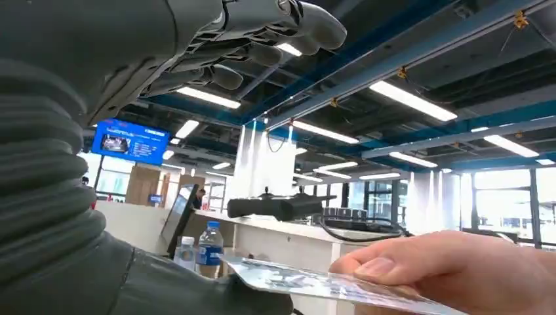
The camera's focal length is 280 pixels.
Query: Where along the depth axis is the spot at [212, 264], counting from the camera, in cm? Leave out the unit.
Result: 70.5
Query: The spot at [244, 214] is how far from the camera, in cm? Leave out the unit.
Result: 61.7
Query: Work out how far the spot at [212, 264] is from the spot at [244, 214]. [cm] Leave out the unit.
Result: 19.2
